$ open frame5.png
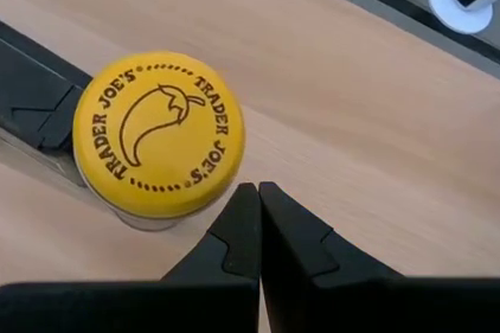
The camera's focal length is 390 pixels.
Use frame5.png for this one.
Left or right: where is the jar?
Left.
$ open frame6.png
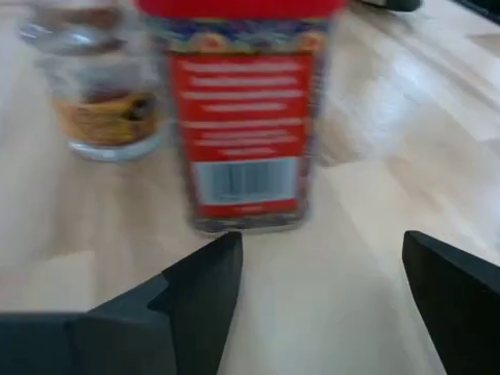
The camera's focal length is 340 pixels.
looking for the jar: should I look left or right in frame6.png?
Left.
